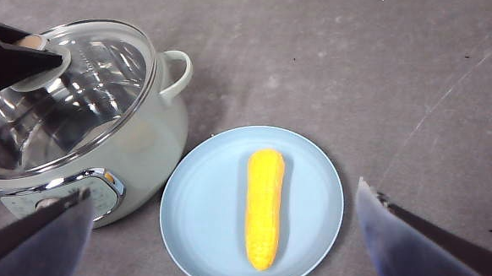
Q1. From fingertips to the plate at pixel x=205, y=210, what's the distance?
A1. I'd put it at 31.6 cm.

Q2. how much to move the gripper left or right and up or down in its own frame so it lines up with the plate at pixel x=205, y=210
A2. You'd move 2.5 cm left and 18.0 cm down.

